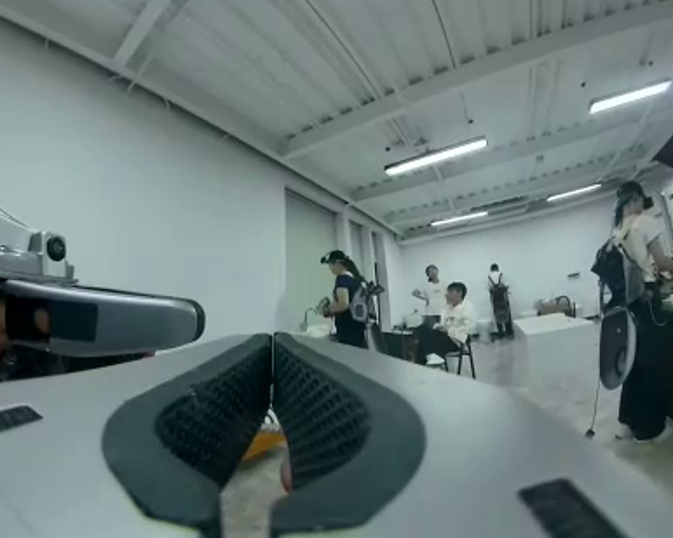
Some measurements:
The range from the camera to the surface at (234, 188) is 7.9 feet.
The estimated distance from the surface at (454, 312) to the surface at (234, 188) is 10.1 feet.
The picture puts the surface at (387, 272) at a depth of 19.4 feet.
Of the surface at (454, 312) and the surface at (431, 194), the more remote from the camera is the surface at (431, 194).
The distance from the camera to the surface at (307, 154) is 10.5 feet.
